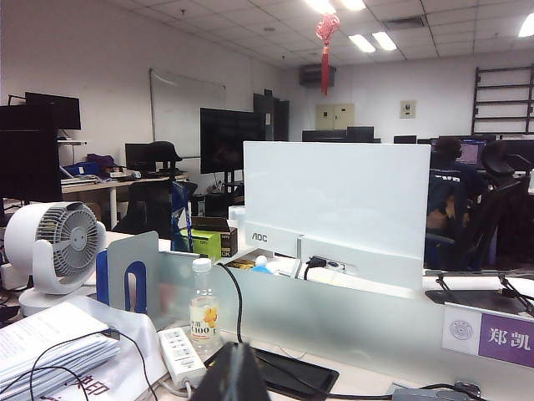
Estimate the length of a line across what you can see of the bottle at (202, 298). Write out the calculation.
Actual size ≈ 20.5 cm
Edge pixels: (200, 258), (206, 352)
Size in pixels = √((206 - 200)² + (352 - 258)²) = 94 px
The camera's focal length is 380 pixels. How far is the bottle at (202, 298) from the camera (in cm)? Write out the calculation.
Distance from the camera = focal length · actual size / size in pixels = 380 · 20.5 / 94 = 82.9 cm
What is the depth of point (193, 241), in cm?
118.6
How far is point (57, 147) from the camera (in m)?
1.351
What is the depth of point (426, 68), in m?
6.311
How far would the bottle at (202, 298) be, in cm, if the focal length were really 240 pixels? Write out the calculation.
Distance from the camera = focal length · actual size / size in pixels = 240 · 20.5 / 94 = 52.3 cm
